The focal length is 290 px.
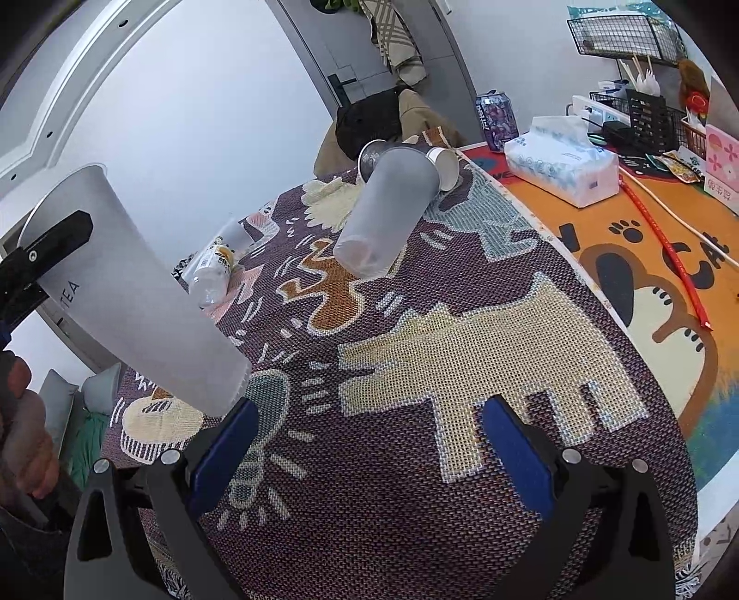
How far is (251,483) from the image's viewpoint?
0.559ft

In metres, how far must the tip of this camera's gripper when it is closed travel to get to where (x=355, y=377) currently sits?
0.07

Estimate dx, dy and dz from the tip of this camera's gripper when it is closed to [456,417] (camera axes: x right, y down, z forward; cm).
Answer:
(4.9, 2.2, 2.2)

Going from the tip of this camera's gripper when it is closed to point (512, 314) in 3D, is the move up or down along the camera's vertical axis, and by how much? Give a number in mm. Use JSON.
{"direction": "up", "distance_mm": 38}

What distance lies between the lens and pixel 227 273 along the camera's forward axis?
414 mm

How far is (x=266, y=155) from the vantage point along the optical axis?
153.4cm

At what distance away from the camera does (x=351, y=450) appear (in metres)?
0.16

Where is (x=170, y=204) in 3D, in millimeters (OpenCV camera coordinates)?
(-1516, -849, 1643)

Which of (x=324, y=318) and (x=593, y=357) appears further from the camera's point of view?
(x=324, y=318)

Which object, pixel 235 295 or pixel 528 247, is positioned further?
pixel 235 295

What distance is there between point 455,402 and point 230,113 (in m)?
1.98

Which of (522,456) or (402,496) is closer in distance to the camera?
(522,456)

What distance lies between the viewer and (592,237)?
202 mm

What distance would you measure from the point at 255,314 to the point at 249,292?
68 millimetres

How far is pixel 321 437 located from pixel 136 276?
6.07 inches

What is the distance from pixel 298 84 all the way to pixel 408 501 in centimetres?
189.3

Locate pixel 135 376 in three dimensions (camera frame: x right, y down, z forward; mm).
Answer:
(-409, 106, 362)

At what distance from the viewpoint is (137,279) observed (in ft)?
0.38

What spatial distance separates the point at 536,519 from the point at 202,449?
14.7 centimetres

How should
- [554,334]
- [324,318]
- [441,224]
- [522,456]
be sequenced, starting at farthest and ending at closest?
[441,224] → [324,318] → [554,334] → [522,456]

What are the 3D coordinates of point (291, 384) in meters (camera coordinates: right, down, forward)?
(-0.064, 0.056, 0.223)

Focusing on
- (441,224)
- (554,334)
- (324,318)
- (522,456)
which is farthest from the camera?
(441,224)

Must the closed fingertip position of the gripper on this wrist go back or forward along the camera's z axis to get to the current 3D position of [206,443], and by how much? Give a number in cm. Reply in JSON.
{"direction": "back", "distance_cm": 5.5}

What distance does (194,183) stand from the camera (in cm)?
157.7

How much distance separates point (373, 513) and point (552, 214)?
1.036 feet

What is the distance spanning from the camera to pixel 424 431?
0.504ft

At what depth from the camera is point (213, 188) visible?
163.0 cm
